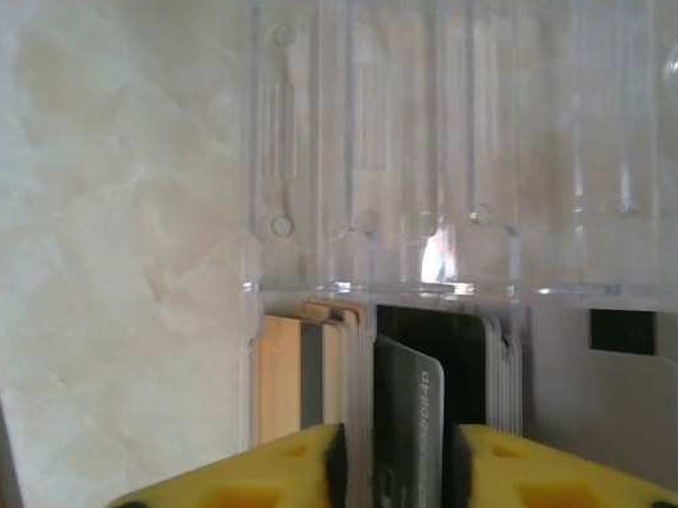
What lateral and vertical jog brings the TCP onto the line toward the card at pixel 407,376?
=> right by 1 millimetre, then up by 7 millimetres
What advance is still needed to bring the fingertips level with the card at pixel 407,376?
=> about 13 millimetres
